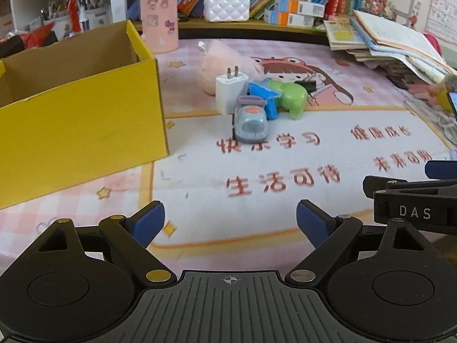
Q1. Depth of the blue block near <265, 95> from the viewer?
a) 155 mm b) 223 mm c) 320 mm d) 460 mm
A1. c) 320 mm

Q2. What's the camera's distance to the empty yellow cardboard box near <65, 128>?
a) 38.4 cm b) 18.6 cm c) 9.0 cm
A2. b) 18.6 cm

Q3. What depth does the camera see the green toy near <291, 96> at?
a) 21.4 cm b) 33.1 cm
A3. b) 33.1 cm

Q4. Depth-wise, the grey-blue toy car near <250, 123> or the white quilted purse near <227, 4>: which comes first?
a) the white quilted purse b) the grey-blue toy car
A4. b) the grey-blue toy car

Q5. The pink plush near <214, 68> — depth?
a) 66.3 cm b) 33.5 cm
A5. b) 33.5 cm

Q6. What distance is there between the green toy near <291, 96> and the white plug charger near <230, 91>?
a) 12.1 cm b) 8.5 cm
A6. b) 8.5 cm

